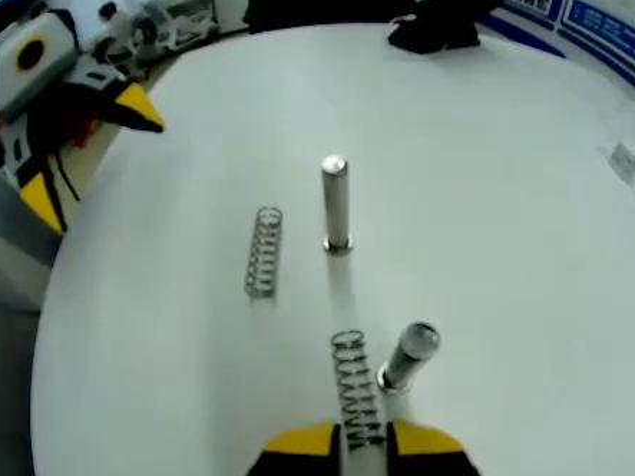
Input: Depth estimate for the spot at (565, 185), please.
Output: Approx. 19.4 centimetres
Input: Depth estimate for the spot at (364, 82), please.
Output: Approx. 30.9 centimetres
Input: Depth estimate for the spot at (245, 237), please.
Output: Approx. 18.1 centimetres
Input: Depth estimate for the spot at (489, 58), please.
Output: Approx. 40.2 centimetres
